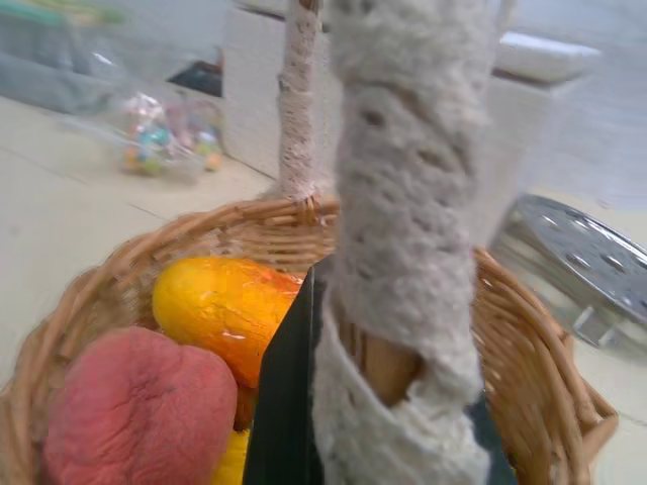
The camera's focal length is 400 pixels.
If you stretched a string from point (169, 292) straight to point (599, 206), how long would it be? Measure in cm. 58.9
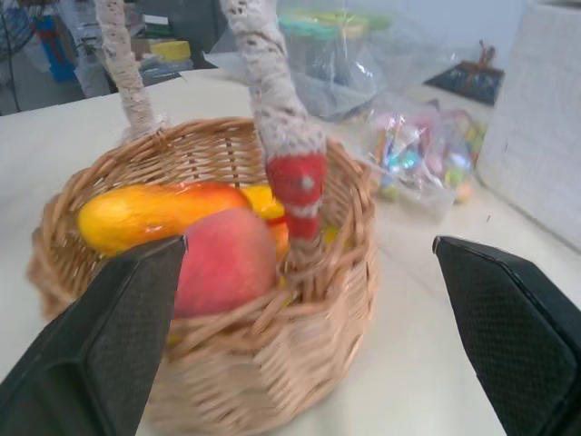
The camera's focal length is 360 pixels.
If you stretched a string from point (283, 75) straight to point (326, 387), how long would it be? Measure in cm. 15.1
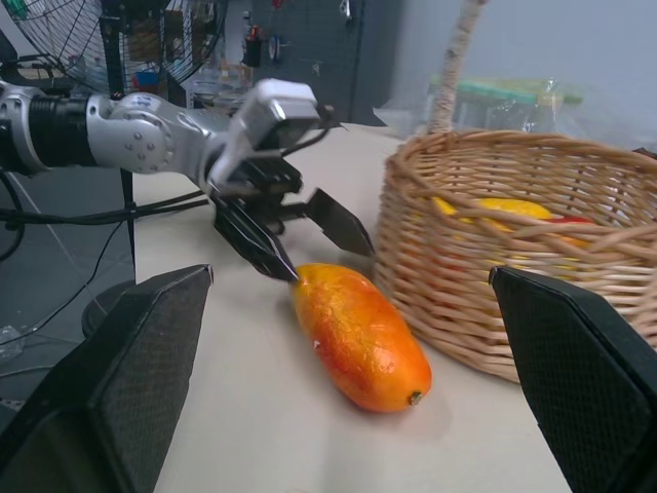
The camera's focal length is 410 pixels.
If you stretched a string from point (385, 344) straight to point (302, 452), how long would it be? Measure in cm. 6.6
